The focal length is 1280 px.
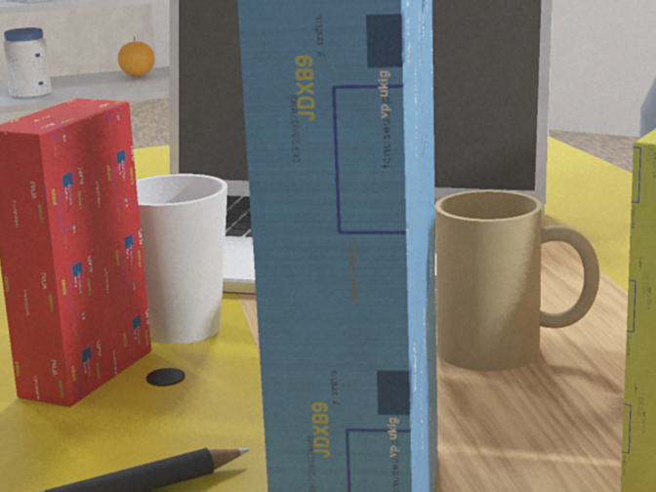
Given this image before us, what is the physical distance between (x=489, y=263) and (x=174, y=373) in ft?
0.697

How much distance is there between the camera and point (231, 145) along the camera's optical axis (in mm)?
1179

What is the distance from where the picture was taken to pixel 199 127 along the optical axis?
3.887 ft

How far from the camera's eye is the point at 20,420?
770mm

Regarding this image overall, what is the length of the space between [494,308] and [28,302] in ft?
0.929

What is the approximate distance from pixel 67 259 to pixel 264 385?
0.319 m

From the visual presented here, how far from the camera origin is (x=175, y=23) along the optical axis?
118.0 centimetres

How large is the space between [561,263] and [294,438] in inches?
21.67

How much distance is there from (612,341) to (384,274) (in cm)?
42.6

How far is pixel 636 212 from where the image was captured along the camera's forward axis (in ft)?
1.882

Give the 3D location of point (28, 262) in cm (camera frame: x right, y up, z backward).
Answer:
(-17.7, -1.0, -76.1)

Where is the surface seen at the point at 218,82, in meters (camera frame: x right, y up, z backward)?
(-0.100, 0.149, -1.175)

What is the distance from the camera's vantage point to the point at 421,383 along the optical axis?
54.2cm

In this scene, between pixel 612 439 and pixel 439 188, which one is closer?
pixel 612 439

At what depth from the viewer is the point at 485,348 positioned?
803 millimetres

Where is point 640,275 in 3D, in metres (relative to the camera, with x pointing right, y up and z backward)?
(0.142, -0.014, -0.582)

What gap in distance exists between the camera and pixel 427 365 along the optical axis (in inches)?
23.19

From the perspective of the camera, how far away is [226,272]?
3.176 feet

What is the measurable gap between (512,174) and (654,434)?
0.535 m
